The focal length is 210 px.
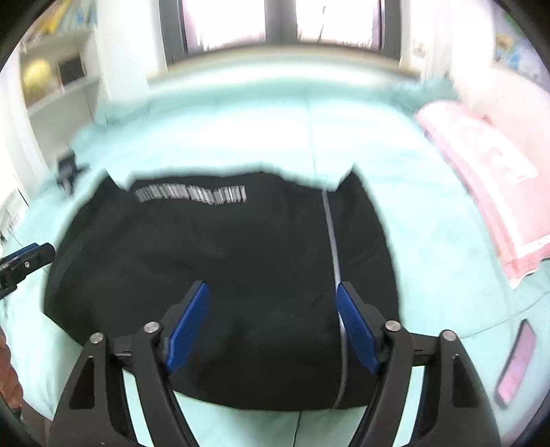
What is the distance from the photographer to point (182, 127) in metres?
0.69

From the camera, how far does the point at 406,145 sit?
1.756 ft

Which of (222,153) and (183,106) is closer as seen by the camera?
(222,153)

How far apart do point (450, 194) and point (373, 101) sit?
23.11 inches

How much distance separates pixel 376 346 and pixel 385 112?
921 millimetres

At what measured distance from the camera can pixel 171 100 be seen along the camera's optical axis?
812 millimetres

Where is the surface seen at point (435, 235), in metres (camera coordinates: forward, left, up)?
(0.326, -0.319, -0.007)

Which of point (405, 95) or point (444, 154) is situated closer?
point (444, 154)

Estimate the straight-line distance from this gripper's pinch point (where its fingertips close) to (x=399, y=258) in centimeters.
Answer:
27.7

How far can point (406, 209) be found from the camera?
36.4 centimetres

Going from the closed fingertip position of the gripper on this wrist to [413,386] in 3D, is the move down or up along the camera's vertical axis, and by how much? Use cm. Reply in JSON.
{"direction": "down", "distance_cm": 15.1}

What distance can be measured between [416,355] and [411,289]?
0.869 ft

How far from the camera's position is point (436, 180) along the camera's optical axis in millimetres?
425

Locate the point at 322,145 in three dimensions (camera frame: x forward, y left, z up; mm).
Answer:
(530, -133, 236)

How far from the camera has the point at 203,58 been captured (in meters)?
0.72

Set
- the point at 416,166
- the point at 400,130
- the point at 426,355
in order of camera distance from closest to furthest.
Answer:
the point at 426,355, the point at 416,166, the point at 400,130

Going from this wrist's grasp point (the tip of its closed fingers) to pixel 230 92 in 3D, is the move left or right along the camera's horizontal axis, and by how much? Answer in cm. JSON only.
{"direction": "left", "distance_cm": 20.2}

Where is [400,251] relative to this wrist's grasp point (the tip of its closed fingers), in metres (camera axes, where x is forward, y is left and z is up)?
(0.186, -0.217, 0.003)

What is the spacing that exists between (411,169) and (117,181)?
0.84 m

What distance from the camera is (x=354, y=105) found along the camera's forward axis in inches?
28.03

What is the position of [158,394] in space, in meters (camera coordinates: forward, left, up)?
(0.039, 0.032, -0.045)

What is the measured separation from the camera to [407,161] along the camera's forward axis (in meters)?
0.48

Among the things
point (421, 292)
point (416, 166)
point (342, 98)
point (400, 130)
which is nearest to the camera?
point (421, 292)

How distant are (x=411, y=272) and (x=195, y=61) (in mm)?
1193

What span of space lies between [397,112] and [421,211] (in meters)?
0.61

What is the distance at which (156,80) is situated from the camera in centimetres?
76.8

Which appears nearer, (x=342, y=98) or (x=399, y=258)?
(x=399, y=258)
